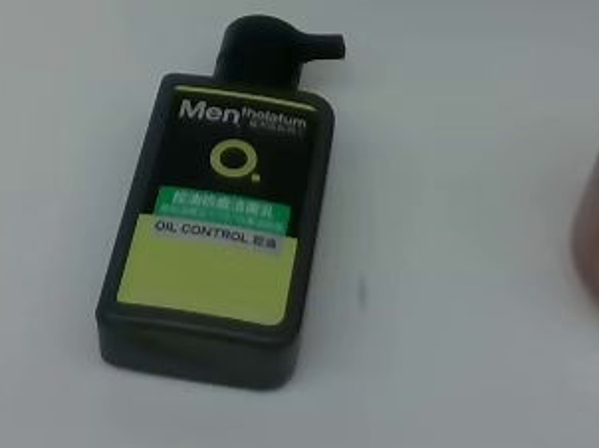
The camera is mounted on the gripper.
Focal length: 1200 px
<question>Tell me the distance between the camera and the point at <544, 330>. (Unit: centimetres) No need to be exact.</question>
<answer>41 cm.</answer>
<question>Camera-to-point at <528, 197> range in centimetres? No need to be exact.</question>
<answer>Looks like 44 cm.</answer>
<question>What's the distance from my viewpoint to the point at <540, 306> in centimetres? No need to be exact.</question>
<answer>The point at <540, 306> sits about 42 cm away.</answer>
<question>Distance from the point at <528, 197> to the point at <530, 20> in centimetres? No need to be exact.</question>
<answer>It's about 9 cm.</answer>
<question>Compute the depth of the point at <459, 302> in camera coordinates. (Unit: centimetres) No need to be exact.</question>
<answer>The camera is 42 cm from the point at <459, 302>.</answer>
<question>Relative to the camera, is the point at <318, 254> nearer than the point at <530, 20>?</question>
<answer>yes</answer>
